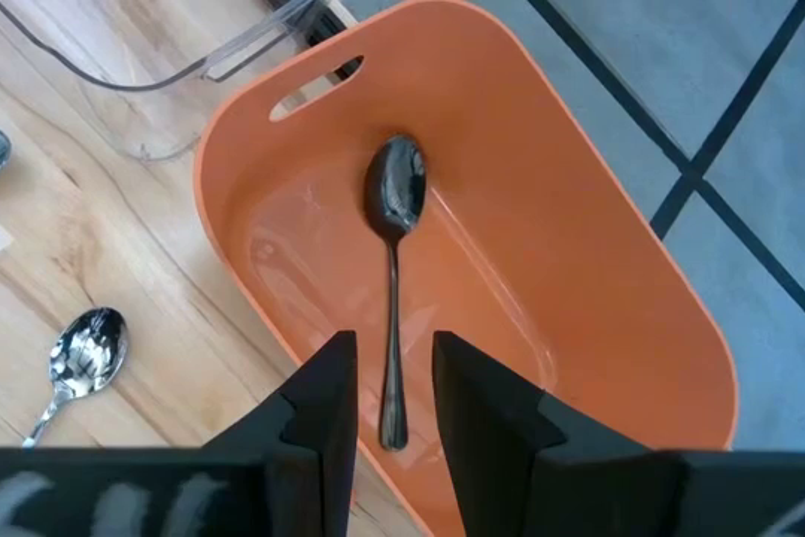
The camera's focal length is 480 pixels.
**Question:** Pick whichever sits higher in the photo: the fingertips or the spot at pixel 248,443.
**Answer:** the fingertips

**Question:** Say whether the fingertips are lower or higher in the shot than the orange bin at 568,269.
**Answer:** lower

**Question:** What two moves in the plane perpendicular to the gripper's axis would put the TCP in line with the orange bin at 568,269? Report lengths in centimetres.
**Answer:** right: 13, down: 5

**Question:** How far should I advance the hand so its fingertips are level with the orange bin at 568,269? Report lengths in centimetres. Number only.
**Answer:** 19

